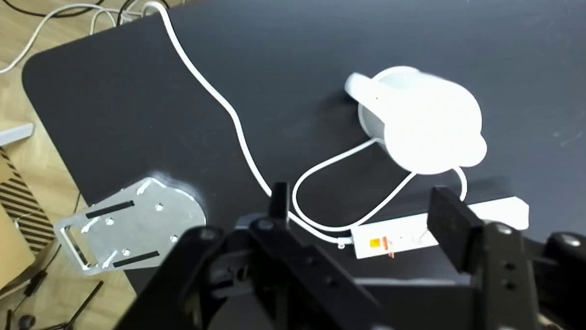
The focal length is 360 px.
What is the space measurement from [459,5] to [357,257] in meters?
0.470

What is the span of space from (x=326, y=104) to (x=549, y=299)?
529mm

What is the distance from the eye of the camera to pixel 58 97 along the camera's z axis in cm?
61.7

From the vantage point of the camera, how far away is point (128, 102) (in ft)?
2.032

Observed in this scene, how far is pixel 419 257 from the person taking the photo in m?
0.725

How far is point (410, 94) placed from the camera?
430 millimetres

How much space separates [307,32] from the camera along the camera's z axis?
1.915 feet

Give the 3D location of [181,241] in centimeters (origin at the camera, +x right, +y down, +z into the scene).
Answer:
(-3.5, 2.4, 11.2)

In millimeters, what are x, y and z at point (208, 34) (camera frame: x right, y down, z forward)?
(-138, -212, 583)

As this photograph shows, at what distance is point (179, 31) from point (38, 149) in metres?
1.207

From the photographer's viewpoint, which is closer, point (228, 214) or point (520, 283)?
point (520, 283)

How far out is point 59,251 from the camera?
158.0cm

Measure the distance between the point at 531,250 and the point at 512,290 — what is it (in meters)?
0.043

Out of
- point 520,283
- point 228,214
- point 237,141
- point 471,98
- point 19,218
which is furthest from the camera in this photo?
point 19,218

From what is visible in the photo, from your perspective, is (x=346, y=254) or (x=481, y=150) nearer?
(x=481, y=150)

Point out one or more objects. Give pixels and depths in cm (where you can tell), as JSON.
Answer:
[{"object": "orange switch", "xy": [375, 242], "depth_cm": 67.0}, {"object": "white cord", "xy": [233, 117]}, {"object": "metal plate", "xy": [138, 225], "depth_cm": 67.9}]

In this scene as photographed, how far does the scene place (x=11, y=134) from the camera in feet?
4.349

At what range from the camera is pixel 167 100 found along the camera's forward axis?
0.618 meters
